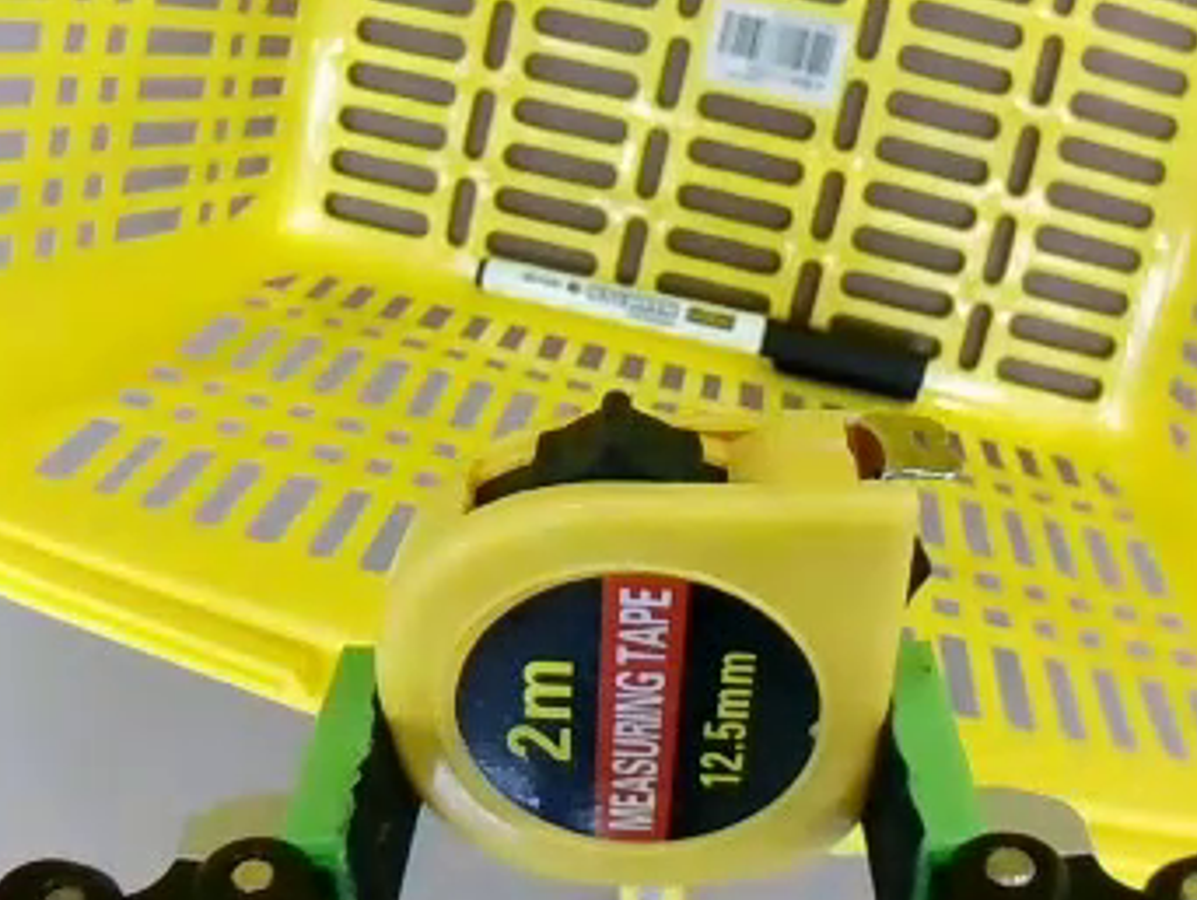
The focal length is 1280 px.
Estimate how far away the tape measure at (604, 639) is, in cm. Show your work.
True size ≈ 4.9 cm
Edge pixels: (387, 626), (894, 657)
Size in the image = √((894 - 387)² + (657 - 626)²) = 508 px
Distance from the camera = focal length × true size / size in the image = 1280 × 4.9 / 508 = 12.3 cm
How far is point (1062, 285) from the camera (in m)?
0.371
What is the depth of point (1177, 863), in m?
0.097
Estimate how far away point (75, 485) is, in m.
0.243
